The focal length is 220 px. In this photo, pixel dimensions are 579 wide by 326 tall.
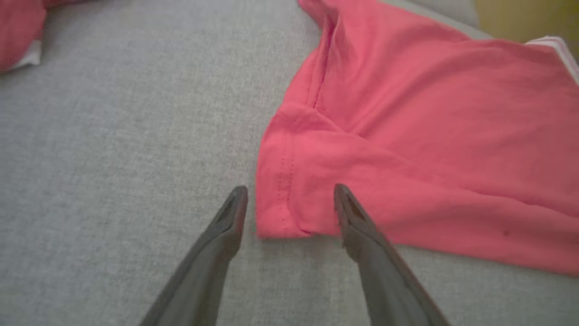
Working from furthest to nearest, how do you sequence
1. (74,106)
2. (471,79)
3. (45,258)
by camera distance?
(471,79) > (74,106) > (45,258)

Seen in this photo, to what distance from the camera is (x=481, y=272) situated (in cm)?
13.4

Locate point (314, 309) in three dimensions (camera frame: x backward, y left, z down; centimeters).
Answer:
(-10.8, -1.2, 6.7)

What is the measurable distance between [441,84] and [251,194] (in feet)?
0.623

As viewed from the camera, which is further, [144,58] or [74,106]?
[144,58]

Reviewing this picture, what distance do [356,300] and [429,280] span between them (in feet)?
0.156

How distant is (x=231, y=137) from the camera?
0.129 m

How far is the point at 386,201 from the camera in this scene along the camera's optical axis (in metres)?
0.119

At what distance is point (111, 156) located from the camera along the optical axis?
4.40 inches

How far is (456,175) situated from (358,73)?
0.101 metres

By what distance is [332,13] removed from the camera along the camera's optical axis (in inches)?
7.64

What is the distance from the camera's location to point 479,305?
0.127 metres

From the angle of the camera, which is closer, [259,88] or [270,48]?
[259,88]

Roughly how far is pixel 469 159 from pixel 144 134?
0.217 metres

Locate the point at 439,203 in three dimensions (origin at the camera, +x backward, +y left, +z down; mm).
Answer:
(-125, -86, 17)

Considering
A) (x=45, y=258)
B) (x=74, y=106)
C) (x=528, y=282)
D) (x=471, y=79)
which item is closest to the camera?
(x=45, y=258)

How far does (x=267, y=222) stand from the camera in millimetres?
106

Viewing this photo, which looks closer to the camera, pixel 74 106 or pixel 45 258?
pixel 45 258

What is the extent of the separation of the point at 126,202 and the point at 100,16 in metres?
0.146

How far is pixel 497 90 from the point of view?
206 mm

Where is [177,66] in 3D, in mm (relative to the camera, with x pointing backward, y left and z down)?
(-142, 73, -70)

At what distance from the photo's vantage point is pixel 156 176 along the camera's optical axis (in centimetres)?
11.3

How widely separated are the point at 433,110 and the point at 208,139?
0.551 ft
